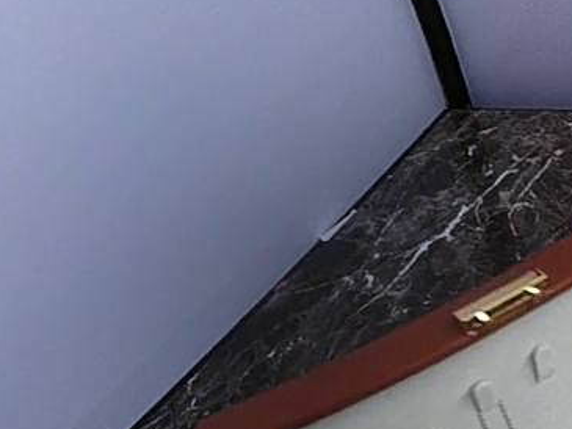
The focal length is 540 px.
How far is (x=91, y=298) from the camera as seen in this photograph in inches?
19.93

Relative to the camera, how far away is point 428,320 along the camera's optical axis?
17.8 cm

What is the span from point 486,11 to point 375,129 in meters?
0.257

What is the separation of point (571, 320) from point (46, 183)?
44.3cm

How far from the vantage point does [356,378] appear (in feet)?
0.560

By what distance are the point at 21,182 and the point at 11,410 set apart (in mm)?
224

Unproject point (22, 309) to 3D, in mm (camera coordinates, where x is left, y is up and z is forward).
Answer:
(248, -88, 461)

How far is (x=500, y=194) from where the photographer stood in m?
0.579

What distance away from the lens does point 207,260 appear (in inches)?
23.26

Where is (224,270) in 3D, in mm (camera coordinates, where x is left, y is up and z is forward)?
(69, -63, 608)

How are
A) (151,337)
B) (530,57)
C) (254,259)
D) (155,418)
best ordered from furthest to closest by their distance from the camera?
(530,57) > (254,259) > (151,337) > (155,418)

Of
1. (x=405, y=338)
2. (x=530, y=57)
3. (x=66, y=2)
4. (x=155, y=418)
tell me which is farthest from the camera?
(x=530, y=57)

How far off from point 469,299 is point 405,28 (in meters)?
0.692

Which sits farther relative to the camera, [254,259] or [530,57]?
[530,57]

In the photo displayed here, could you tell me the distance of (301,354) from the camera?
51.1 centimetres

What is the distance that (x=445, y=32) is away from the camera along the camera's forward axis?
0.803 metres

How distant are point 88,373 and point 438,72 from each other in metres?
0.683

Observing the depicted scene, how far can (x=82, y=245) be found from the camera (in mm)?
497

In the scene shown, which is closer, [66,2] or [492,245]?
[66,2]

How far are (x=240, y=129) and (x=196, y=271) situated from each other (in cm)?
16.7

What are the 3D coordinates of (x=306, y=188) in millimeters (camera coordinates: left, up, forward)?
(-25, 32, 674)

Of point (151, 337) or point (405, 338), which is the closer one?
point (405, 338)

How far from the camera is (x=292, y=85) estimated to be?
2.114ft
